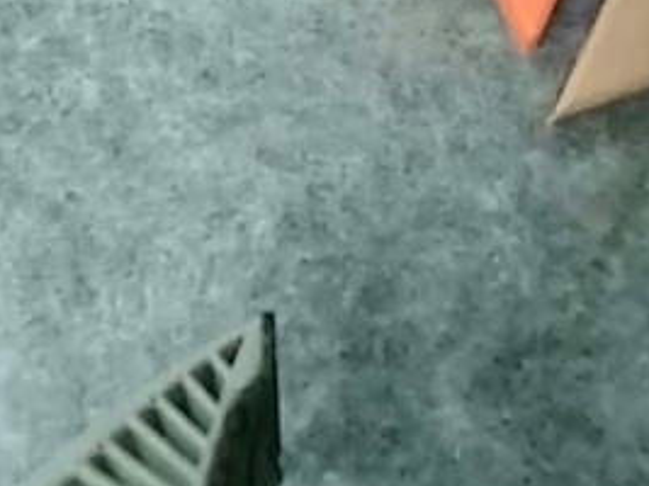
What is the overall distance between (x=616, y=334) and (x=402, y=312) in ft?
0.087

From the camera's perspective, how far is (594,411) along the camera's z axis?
0.442ft

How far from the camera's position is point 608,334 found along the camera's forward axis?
0.136 metres

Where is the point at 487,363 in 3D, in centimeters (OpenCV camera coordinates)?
(2.0, 1.5, 13.6)

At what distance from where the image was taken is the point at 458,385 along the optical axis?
0.445 ft

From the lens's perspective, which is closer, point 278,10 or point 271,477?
point 271,477

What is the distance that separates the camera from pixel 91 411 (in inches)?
5.34

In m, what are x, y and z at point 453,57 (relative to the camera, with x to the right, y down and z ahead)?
(0.017, -0.025, 0.145)

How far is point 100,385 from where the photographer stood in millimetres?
137

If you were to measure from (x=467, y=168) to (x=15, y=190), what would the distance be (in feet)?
0.189

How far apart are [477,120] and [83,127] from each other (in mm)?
51

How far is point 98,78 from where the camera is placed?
146 millimetres

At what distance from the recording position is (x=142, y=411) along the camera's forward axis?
107 millimetres

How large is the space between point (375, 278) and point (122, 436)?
0.044 meters

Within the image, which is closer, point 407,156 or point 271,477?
point 271,477

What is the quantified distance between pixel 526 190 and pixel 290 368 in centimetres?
3.7

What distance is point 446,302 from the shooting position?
0.452 ft

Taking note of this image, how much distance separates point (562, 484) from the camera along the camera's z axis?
133mm

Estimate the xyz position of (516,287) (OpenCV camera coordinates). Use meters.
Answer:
(0.024, 0.006, 0.138)

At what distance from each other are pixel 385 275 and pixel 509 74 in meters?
0.032
